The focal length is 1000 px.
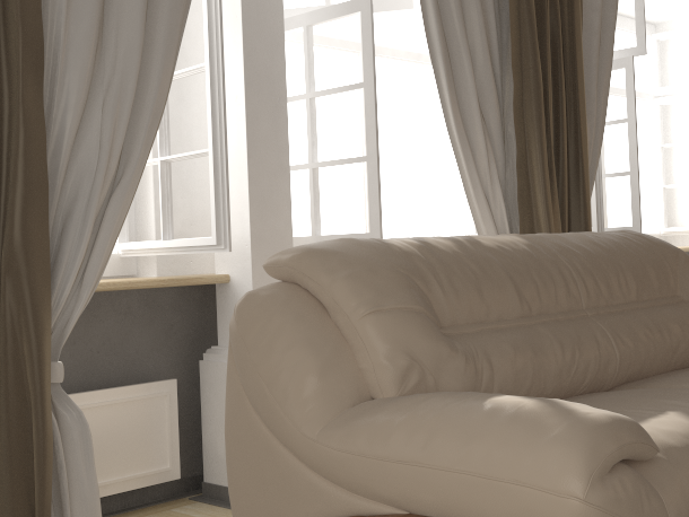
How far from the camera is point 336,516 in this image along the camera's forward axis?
2.12 metres

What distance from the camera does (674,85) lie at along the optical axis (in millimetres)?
6627

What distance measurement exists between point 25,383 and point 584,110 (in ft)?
8.78

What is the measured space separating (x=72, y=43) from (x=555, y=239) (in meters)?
1.51

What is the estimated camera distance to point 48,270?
2434 mm

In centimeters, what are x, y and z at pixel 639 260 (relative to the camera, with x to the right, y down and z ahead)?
(94, 0, 321)

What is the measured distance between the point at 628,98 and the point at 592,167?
829 mm

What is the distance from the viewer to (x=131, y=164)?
2.70 meters

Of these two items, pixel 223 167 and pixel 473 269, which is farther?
pixel 223 167

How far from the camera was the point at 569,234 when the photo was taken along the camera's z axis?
322cm

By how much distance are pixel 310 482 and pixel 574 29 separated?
8.80 ft

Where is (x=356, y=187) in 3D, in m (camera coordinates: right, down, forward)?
(0.05, -0.33, 4.63)

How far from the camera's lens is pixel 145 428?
3.43 metres

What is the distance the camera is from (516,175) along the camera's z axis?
405 cm

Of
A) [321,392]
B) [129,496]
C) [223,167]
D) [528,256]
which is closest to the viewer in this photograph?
[321,392]

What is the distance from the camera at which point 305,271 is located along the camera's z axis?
2.37m

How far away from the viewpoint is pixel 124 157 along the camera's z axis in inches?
107

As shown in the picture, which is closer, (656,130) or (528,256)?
(528,256)

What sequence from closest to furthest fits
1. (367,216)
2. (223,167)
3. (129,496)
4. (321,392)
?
(321,392) → (223,167) → (129,496) → (367,216)

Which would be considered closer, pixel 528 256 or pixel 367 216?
pixel 528 256

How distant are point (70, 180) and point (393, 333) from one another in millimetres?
988

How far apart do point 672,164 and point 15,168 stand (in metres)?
5.22

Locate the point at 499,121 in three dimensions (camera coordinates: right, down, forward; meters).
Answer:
(0.61, -0.54, 3.91)
